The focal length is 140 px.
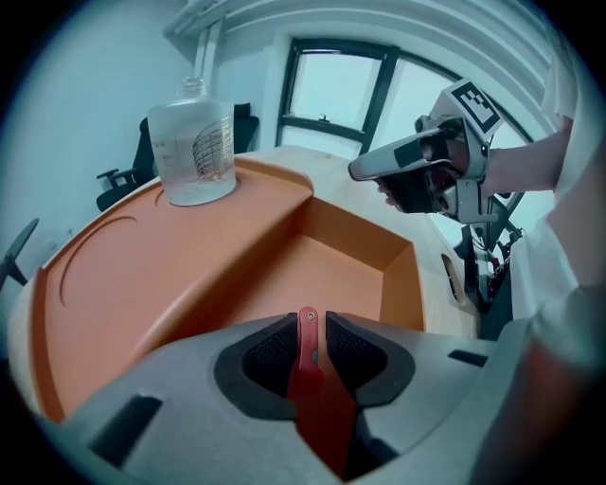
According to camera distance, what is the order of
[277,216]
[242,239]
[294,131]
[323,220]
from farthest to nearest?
[294,131]
[323,220]
[277,216]
[242,239]

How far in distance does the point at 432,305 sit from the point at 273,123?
1.698 meters

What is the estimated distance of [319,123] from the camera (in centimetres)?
113.6

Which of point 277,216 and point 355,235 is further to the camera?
point 355,235

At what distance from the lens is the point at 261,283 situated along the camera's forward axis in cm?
12.6

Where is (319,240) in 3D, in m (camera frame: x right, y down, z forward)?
(0.016, -0.003, 0.176)

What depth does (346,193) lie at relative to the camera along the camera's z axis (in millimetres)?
341

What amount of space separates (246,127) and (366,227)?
1.444 meters

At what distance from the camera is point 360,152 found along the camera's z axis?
111.3 centimetres

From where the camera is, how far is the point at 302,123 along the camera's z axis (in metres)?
1.185

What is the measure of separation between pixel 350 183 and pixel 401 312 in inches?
15.83

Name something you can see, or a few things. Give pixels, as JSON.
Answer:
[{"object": "red utility knife", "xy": [308, 355]}]

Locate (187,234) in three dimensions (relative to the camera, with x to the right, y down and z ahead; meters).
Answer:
(-0.074, -0.005, 0.074)

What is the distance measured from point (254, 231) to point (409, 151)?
14.6cm

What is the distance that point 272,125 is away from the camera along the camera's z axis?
1163mm

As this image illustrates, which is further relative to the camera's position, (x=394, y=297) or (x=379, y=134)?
(x=379, y=134)

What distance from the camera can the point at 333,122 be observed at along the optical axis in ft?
3.663

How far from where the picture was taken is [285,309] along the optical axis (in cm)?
11.6
